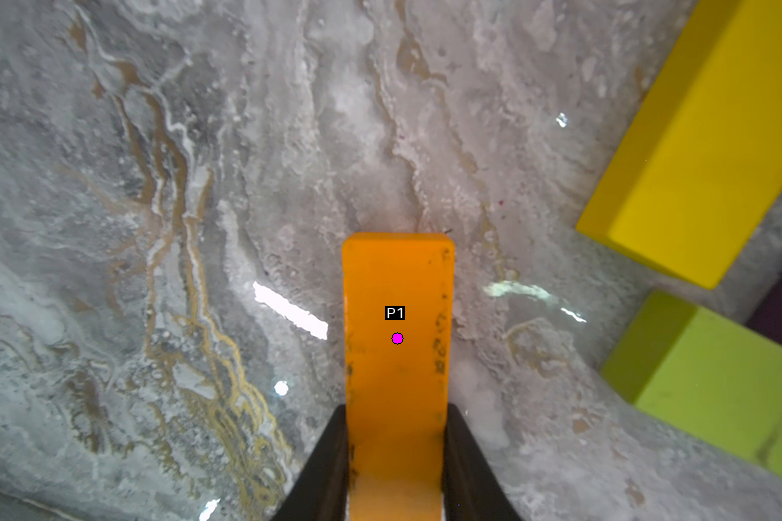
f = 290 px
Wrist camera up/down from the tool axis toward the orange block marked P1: up
